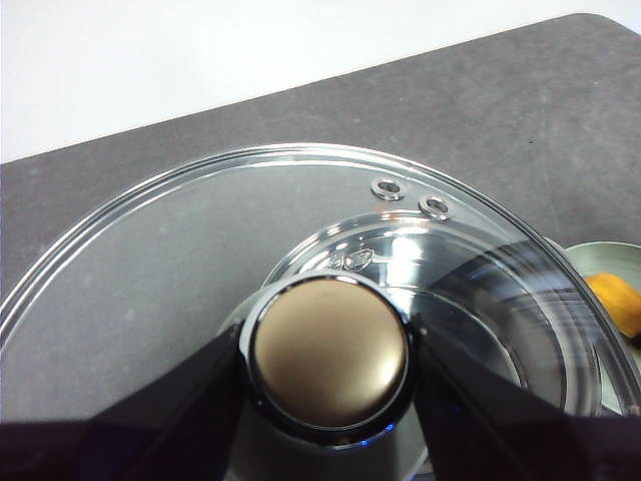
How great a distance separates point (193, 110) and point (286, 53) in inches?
6.75

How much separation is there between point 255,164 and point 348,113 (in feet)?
1.904

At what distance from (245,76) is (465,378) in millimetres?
701

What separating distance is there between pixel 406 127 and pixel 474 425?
661mm

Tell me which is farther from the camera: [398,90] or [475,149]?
[398,90]

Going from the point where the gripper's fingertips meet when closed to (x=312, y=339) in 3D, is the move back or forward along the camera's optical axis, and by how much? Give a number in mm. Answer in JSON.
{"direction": "back", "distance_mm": 26}

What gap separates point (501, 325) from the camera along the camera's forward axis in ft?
0.554

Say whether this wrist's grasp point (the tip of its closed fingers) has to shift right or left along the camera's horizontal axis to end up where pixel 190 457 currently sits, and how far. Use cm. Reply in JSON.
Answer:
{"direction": "left", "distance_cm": 2.6}

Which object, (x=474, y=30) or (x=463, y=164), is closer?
(x=463, y=164)

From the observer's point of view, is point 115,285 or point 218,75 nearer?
point 115,285

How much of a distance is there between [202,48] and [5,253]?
380mm

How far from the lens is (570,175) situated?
61.5cm

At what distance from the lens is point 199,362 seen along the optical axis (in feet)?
0.334

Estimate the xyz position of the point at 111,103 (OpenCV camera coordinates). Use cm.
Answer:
(-31.5, -20.0, 66.6)

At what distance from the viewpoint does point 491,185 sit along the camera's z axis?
0.610m

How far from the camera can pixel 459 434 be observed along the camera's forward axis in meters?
0.090

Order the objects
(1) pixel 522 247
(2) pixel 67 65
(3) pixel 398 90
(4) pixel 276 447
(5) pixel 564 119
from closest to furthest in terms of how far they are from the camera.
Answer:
(4) pixel 276 447, (1) pixel 522 247, (2) pixel 67 65, (5) pixel 564 119, (3) pixel 398 90

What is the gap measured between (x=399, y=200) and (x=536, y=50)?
0.811 metres

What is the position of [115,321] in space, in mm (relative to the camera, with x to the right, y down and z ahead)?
(-82, 31, 177)

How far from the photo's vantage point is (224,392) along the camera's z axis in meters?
0.102

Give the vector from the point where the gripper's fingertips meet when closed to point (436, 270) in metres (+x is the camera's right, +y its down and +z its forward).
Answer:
(0.041, -0.016, 0.041)

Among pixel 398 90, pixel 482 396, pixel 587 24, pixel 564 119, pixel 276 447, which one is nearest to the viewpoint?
pixel 482 396

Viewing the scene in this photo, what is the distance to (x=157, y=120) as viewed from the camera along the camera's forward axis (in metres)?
0.711

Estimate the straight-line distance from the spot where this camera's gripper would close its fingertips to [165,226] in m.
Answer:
0.084

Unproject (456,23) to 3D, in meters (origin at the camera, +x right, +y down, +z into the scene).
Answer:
(0.221, -0.375, 0.788)

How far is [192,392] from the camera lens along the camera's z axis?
0.088 meters

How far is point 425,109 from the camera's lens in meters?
0.731
